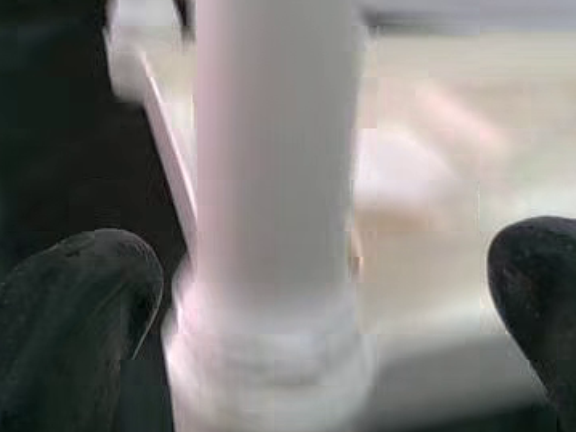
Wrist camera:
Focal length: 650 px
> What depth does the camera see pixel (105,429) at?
approx. 7.9 cm
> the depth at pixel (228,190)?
approx. 12.9 cm
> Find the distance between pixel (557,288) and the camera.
approx. 8.5 cm
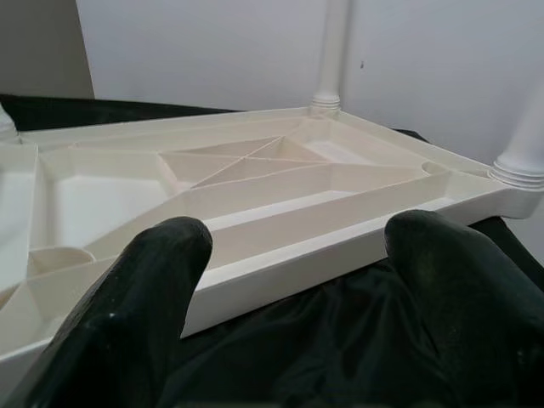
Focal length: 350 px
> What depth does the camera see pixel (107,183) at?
approx. 31.8 cm
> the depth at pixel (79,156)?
approx. 33.2 cm
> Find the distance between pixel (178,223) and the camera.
approx. 9.1 cm
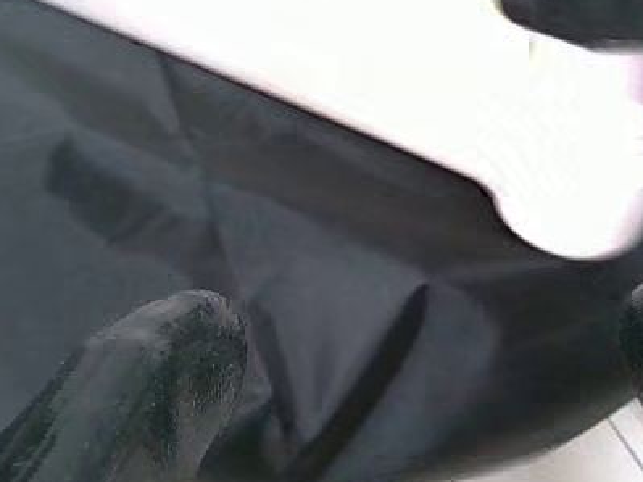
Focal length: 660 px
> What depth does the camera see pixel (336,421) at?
approx. 17.1 cm
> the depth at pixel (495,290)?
approx. 19.0 cm
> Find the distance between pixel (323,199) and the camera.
approx. 20.9 cm
